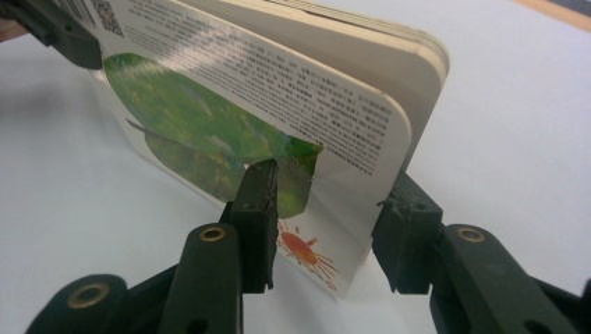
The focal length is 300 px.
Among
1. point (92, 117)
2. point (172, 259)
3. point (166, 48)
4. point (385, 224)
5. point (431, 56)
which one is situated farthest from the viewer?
point (92, 117)

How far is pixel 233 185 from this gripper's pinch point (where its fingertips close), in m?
0.066

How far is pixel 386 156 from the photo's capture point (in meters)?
0.073

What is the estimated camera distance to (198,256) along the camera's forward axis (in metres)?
0.062

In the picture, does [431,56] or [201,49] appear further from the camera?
[201,49]

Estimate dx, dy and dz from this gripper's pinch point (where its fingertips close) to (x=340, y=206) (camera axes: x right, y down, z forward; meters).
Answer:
(0.005, 0.006, -0.018)

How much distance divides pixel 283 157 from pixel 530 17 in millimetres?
334

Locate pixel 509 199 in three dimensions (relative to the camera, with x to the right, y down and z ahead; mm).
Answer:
(131, 20, 183)

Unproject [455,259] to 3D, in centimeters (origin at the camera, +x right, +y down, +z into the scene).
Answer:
(3.4, 2.0, 6.3)

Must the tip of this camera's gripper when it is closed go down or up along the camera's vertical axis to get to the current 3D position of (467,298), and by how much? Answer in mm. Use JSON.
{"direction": "down", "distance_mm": 18}

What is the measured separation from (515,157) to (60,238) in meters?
0.301

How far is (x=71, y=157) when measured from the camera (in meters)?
0.232

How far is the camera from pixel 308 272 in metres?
0.163

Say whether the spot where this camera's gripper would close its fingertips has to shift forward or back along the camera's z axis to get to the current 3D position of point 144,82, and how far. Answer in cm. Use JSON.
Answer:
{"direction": "forward", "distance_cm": 3.9}

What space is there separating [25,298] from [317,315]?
0.165m

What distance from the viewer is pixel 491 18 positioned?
0.294 m

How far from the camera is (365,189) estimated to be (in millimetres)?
84

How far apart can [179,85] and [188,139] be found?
0.151 ft

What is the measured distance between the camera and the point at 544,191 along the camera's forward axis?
18.5cm

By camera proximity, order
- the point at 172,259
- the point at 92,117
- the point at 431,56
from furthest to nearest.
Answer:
the point at 92,117 > the point at 172,259 > the point at 431,56

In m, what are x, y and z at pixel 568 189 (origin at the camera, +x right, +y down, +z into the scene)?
(0.167, 0.014, 0.184)

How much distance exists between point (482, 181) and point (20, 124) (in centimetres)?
36.6

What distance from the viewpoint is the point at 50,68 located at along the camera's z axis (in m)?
0.306

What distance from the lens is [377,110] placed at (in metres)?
0.067

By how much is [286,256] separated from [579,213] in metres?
0.172

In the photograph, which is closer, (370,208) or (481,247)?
(481,247)

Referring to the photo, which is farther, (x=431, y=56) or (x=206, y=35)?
(x=206, y=35)
